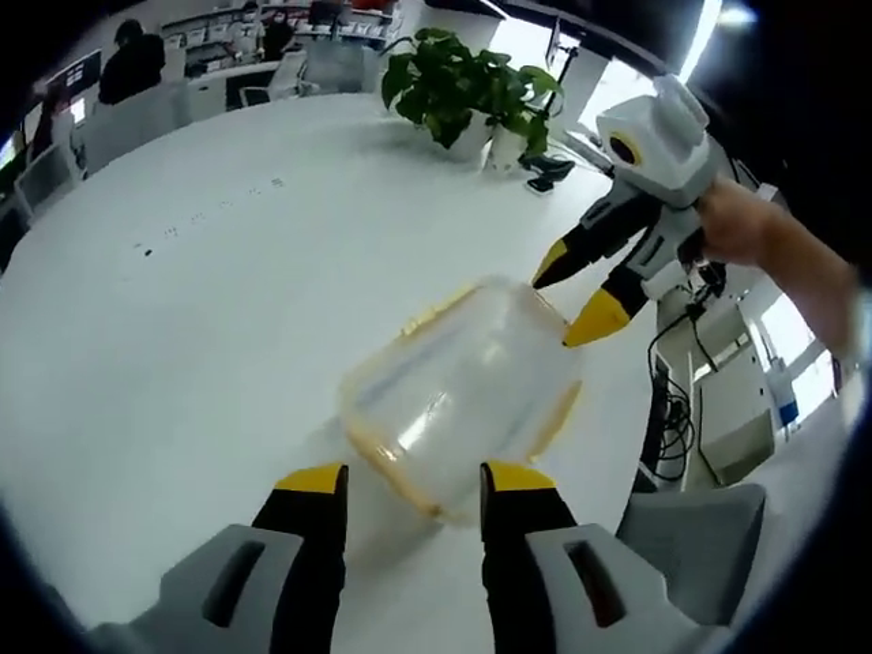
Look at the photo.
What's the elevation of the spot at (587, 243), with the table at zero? 12.9 cm
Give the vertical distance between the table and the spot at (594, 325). 11.4 cm
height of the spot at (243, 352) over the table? 0.0 cm
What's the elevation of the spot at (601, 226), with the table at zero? 14.7 cm
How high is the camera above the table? 21.4 cm
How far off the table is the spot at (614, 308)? 13.1 cm
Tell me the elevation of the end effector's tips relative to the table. 8.7 cm
